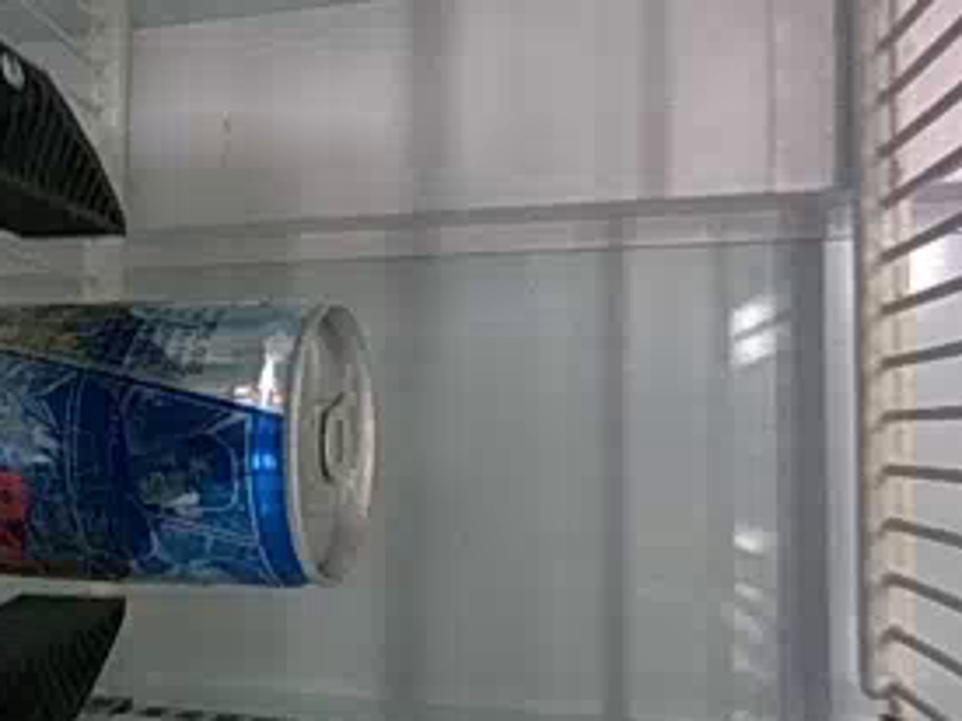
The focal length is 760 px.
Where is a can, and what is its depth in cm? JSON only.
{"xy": [131, 442], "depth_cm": 12.0}
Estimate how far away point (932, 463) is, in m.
0.255
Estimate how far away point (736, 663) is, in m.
0.268
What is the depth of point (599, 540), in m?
0.280
